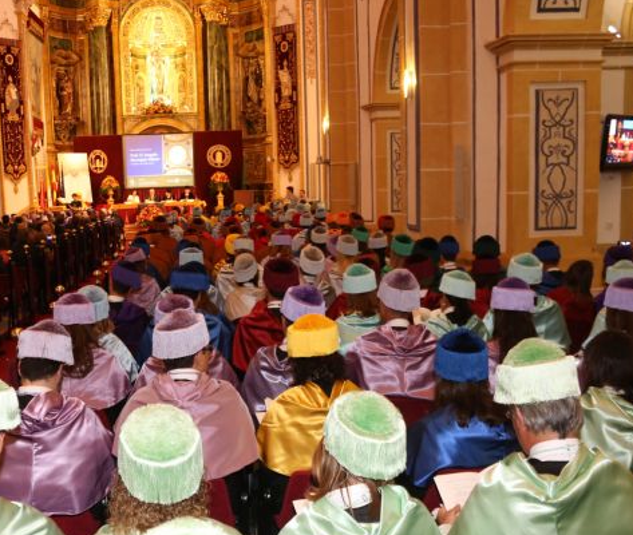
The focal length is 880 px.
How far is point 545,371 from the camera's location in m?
3.00

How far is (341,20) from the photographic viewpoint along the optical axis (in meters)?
19.9

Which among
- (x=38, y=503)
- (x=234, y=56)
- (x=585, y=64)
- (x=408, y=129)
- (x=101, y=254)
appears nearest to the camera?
(x=38, y=503)

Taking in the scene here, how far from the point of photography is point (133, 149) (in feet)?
114

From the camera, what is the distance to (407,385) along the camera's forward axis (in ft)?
18.3

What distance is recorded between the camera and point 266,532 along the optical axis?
4933 mm

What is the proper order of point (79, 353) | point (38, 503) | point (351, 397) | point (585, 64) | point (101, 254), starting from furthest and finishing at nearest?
point (101, 254) → point (585, 64) → point (79, 353) → point (38, 503) → point (351, 397)

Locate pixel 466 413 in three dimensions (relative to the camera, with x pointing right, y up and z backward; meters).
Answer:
(0.69, -0.68, -4.06)

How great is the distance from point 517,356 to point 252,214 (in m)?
18.9

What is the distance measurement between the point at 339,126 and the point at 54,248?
7001 mm

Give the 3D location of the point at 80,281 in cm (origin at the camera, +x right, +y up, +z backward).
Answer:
(-527, -32, -1964)

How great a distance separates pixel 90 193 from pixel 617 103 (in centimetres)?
2434

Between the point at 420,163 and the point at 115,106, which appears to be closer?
the point at 420,163

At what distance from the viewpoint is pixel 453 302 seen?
6621 mm

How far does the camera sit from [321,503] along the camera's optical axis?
2687mm

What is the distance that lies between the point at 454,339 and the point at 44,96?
31.2m

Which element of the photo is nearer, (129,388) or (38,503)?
(38,503)

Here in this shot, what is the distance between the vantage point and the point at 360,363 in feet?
18.5

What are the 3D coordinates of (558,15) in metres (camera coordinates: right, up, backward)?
(2.95, 3.07, -10.88)

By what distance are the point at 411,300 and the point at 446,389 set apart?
2.16 metres

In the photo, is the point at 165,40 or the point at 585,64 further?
the point at 165,40

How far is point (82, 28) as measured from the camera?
117ft

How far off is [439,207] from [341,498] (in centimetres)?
992
